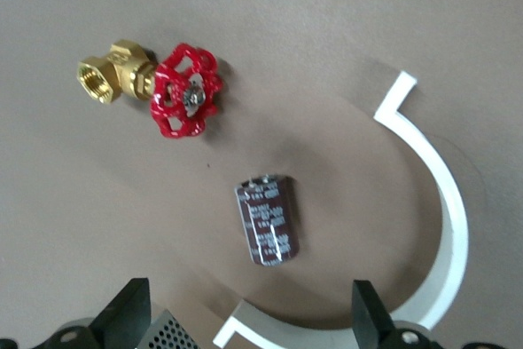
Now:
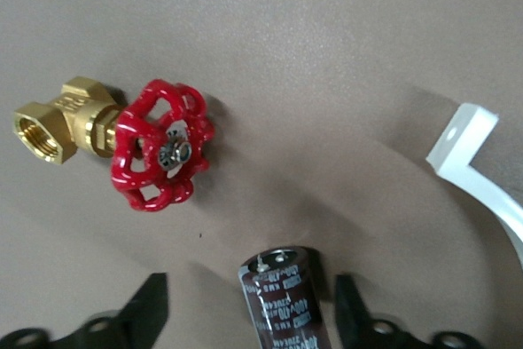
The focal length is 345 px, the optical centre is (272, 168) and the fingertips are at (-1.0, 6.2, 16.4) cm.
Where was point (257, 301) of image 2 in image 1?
[246, 207]
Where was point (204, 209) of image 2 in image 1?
[212, 145]
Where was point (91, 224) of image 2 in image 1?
[125, 155]
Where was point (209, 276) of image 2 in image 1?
[212, 196]
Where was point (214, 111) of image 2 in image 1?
[223, 70]
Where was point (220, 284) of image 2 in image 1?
[220, 202]
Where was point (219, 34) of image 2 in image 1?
[229, 11]
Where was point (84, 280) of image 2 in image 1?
[117, 199]
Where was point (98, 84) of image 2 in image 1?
[137, 46]
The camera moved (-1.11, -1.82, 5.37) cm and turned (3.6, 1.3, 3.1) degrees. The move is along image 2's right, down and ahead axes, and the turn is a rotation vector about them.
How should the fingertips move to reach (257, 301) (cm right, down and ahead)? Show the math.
Match in image 1: (246, 207)
Lens distortion: small
With the camera's turn undone = (246, 207) rotated by (-3.6, -1.3, -3.1) degrees = (241, 231)
Shift in y = 231 - 301 = -70 px
Pixels from centre = 231 - 168 = 63 px
Depth = (focal length × move down - pixels from centre × move ahead) / shift = (345 × (-1.82) - 63 × 5.37) / (-70) = (-627.9 - 338.31) / (-70) = -966.21 / (-70) = 13.8 cm
Right of the camera = (x - centre x) × depth / focal length = (257 - 272) × 13.8 / 345 = -0.6 cm
Down from the camera = (y - centre y) × depth / focal length = (301 - 168) × 13.8 / 345 = 5.3 cm
From the fingertips = (right, down, depth) - fingertips = (-0.6, 5.3, 13.8) - (-1.0, 6.2, 16.4) = (0.4, -0.9, -2.6) cm
Between the fingers? maybe
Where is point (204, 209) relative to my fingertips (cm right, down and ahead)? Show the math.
Match in image 1: (212, 145)
Lens distortion: small
With the camera's turn undone = (212, 145) rotated by (-3.6, -1.3, -3.1) degrees = (203, 170)
Shift in y = 170 - 209 = -39 px
Pixels from centre = 170 - 168 = 2 px
Depth = (focal length × move down - pixels from centre × move ahead) / shift = (345 × (-1.82) - 2 × 5.37) / (-39) = (-627.9 - 10.74) / (-39) = -638.64 / (-39) = 16.4 cm
Right of the camera = (x - centre x) × depth / focal length = (204 - 272) × 16.4 / 345 = -3.2 cm
Down from the camera = (y - centre y) × depth / focal length = (209 - 168) × 16.4 / 345 = 1.9 cm
From the fingertips = (right, down, depth) - fingertips = (-3.2, 1.9, 16.4) - (-1.0, 6.2, 16.4) = (-2.2, -4.3, 0.0) cm
Between the fingers? no
